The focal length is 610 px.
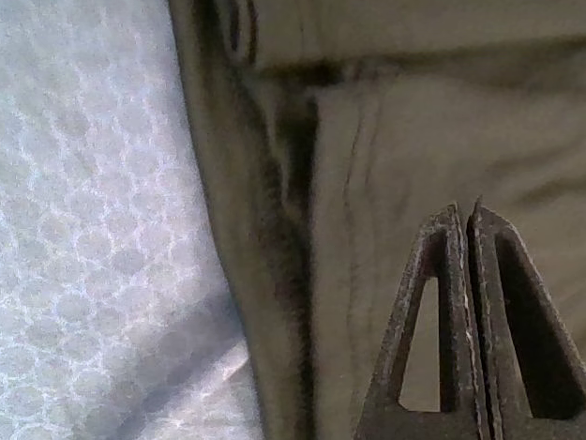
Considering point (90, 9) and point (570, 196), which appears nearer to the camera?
point (90, 9)

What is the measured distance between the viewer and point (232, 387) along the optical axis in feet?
0.534

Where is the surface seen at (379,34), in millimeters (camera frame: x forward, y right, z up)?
(156, 22, 47)

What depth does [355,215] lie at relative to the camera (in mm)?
159

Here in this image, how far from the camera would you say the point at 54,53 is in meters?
0.134

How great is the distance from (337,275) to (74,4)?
8.3 centimetres

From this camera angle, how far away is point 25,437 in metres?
0.143

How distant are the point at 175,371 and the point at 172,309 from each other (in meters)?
0.016

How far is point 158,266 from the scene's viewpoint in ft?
0.484

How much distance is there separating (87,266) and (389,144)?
0.076m

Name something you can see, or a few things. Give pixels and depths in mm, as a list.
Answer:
- hem (250, 212): 155 mm

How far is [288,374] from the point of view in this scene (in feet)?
0.537

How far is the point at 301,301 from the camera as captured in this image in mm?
162

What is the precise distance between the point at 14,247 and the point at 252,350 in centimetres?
5.8

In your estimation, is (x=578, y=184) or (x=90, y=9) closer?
(x=90, y=9)

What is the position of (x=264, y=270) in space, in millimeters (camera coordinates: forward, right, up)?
(158, -7, -13)

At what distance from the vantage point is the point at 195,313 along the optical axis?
15.4 centimetres
